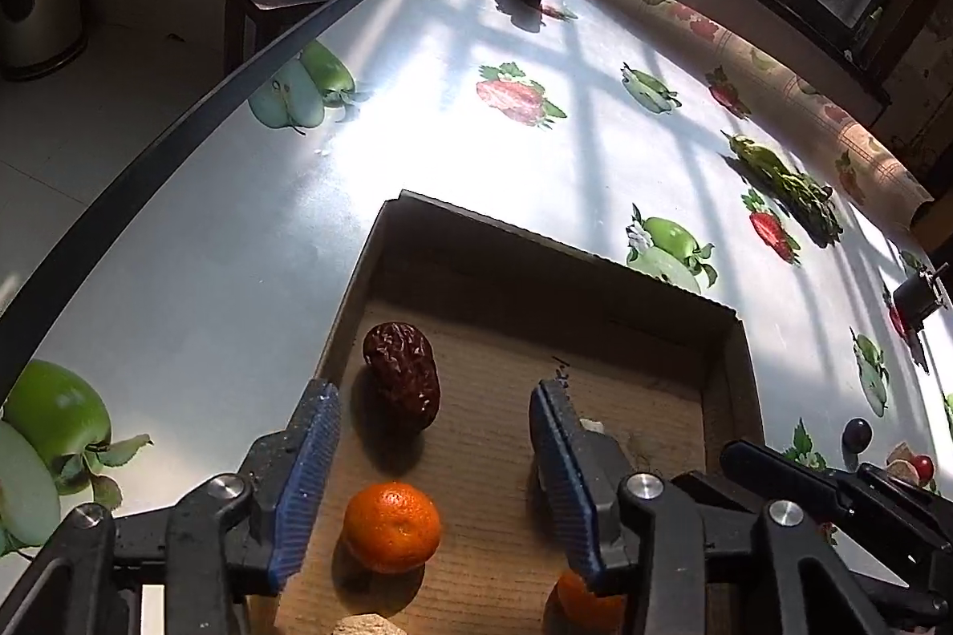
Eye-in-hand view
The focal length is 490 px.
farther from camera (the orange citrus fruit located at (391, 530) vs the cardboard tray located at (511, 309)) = the cardboard tray
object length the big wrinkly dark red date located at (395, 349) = 4 centimeters
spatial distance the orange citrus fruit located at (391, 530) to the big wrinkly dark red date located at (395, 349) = 7 centimeters
